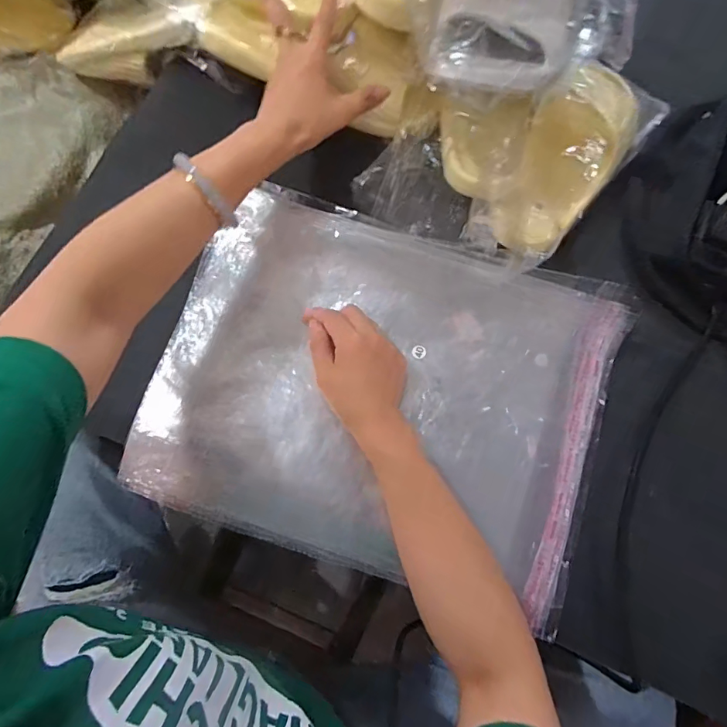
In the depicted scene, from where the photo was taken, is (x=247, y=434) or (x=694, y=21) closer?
(x=247, y=434)

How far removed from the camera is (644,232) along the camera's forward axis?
45.4 centimetres

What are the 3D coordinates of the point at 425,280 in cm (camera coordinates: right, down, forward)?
(6.0, -8.0, 43.0)

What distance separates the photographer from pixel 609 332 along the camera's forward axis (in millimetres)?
406

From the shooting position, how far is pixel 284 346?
42.2cm

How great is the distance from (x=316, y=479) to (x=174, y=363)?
0.553 feet

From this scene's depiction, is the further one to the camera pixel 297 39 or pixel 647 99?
pixel 647 99

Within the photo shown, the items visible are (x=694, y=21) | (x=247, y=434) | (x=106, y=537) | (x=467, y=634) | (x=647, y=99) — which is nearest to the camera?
(x=467, y=634)

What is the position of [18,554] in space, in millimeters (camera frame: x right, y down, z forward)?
(-185, 102, 240)

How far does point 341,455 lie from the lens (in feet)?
1.297

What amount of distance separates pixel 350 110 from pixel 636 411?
0.377m

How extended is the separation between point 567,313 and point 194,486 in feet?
1.205

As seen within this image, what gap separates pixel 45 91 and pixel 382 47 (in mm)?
463

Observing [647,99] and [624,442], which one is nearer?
[624,442]

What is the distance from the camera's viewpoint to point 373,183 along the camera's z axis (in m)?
0.418

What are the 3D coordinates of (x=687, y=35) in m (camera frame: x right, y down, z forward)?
(0.399, -0.403, 0.551)

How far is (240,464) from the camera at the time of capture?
15.27 inches

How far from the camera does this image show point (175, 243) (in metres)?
0.318

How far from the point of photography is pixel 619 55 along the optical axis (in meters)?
0.494

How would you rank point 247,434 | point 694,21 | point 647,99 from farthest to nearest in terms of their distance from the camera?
1. point 694,21
2. point 647,99
3. point 247,434

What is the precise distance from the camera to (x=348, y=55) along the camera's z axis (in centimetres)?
41.9

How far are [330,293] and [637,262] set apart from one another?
0.309 metres

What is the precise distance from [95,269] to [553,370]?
1.234 ft
